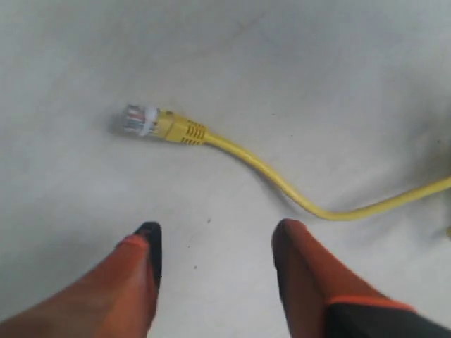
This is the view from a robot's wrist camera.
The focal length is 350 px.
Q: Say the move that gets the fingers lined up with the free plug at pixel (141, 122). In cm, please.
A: 3.3 cm left, 3.4 cm up
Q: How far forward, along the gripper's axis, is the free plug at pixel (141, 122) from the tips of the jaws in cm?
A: 4.0 cm
